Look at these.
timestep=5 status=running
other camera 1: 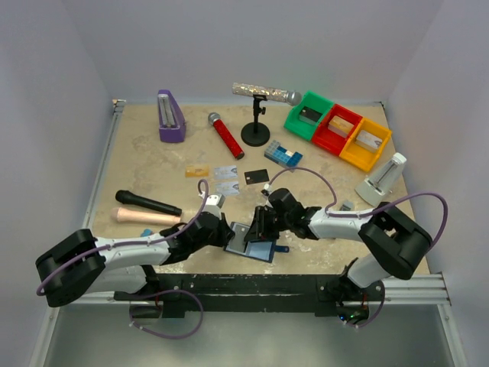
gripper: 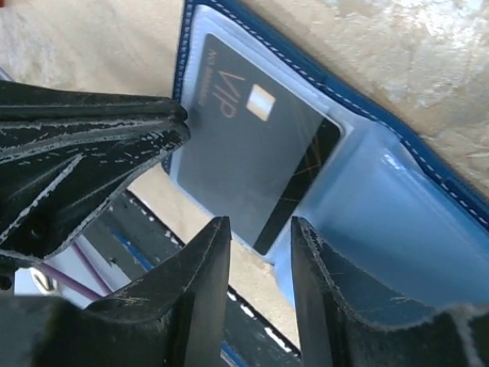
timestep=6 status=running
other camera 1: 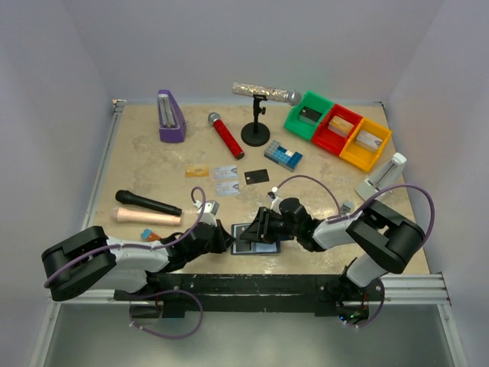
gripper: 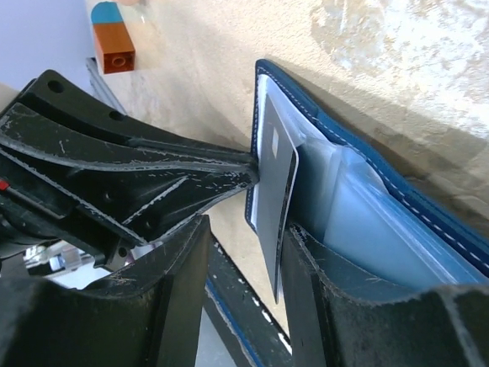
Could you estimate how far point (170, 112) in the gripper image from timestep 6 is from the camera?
289 millimeters.

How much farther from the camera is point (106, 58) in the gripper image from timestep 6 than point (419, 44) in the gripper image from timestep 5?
229 millimeters.

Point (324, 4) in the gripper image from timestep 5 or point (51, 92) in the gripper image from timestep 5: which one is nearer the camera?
Point (324, 4) in the gripper image from timestep 5.

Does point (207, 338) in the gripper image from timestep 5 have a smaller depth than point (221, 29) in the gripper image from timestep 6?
Yes.

